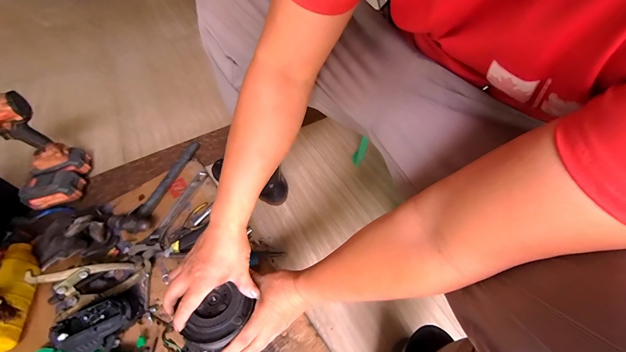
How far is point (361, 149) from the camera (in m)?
0.783
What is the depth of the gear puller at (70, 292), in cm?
56.5
